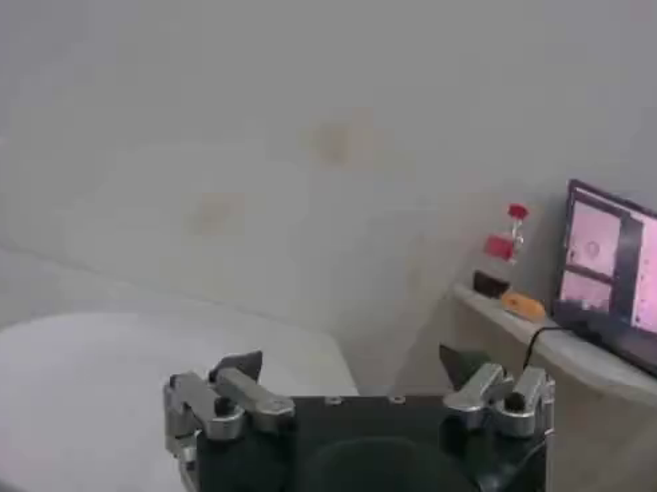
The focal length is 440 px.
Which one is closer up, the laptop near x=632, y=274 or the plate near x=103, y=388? the plate
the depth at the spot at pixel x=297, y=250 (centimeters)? ~74.6 cm
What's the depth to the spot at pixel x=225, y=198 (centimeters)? ~70.8 cm
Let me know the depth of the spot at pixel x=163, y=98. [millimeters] ~664 mm
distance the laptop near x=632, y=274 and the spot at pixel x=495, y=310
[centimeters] ~33.9 cm
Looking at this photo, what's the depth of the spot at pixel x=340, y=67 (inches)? ~27.3 in
